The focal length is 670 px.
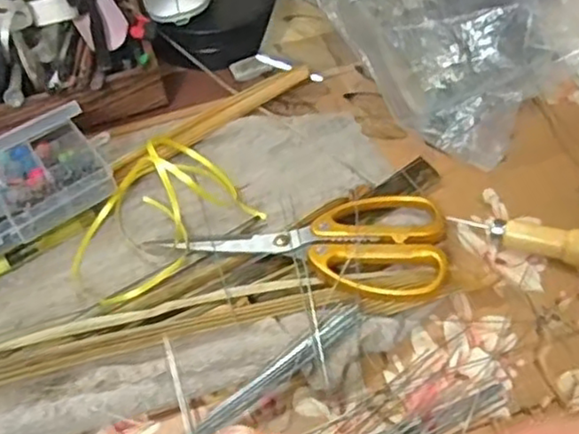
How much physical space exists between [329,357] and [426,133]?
188 millimetres

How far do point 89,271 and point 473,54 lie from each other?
0.309 meters

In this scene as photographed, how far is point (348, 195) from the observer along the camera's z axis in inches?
17.36

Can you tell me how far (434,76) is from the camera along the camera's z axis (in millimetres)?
501

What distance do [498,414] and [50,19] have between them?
1.477 ft

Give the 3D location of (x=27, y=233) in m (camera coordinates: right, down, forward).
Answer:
(-0.164, 0.011, 0.417)

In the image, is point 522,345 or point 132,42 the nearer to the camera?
point 522,345

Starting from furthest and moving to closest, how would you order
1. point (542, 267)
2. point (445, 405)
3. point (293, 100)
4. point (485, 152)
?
point (293, 100), point (485, 152), point (542, 267), point (445, 405)

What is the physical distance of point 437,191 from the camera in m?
0.454

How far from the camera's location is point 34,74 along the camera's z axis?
52.0 cm

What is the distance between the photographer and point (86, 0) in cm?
56.6

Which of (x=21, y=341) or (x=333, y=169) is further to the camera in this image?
(x=333, y=169)

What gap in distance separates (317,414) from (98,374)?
12.0cm

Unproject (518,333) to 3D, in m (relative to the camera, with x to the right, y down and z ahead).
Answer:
(0.129, 0.065, 0.387)

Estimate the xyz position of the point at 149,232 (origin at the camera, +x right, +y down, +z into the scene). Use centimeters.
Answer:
(-9.2, 1.0, 44.1)

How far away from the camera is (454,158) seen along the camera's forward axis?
46.6 centimetres

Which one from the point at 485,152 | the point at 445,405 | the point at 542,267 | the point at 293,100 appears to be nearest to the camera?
the point at 445,405

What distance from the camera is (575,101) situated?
494 millimetres

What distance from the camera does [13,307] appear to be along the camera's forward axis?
41.8 centimetres

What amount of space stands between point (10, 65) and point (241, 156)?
0.653ft

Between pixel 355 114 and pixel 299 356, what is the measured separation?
20.6cm

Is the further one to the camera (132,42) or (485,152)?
(132,42)

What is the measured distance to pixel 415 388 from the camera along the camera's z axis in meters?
0.371
